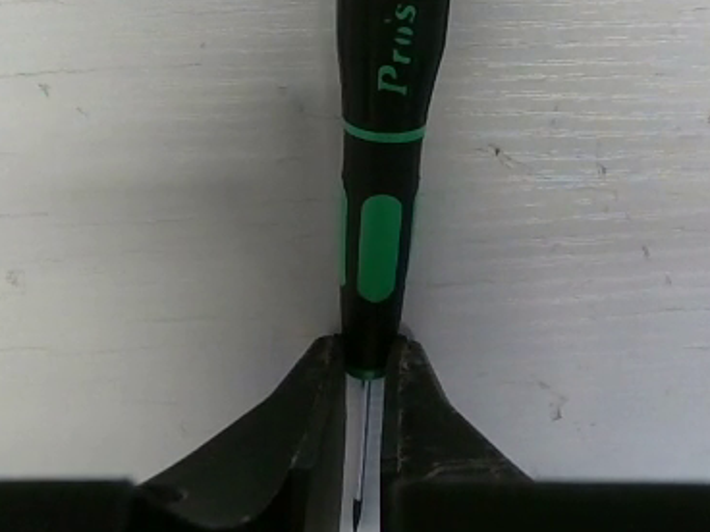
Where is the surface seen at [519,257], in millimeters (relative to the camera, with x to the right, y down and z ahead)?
(30, -2, 139)

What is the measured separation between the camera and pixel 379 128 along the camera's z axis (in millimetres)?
115

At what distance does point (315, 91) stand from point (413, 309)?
4.5cm

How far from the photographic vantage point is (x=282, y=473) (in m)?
0.08

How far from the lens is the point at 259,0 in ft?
0.39

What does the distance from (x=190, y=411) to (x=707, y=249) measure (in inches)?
4.22

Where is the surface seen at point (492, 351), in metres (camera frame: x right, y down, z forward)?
(0.027, 0.017, 0.149)

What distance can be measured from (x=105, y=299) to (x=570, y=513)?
12.8 cm

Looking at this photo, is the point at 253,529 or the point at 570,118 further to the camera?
the point at 570,118

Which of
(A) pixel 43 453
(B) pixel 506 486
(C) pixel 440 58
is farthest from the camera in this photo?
(A) pixel 43 453

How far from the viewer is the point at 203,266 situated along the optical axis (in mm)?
143

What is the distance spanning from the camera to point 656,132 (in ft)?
0.41

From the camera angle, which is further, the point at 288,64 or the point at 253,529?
the point at 288,64

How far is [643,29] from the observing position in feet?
0.39

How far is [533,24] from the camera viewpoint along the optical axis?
0.389 ft

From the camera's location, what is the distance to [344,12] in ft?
0.35

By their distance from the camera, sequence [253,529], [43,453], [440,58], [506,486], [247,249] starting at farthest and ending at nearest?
[43,453], [247,249], [440,58], [253,529], [506,486]

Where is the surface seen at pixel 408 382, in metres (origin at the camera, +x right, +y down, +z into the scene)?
(0.008, 0.018, 0.117)

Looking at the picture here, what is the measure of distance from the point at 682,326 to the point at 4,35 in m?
0.13

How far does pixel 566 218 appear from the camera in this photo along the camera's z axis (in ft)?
0.44

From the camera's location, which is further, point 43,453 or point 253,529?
point 43,453

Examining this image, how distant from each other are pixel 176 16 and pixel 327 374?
2.42 inches

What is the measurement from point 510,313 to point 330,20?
63 millimetres
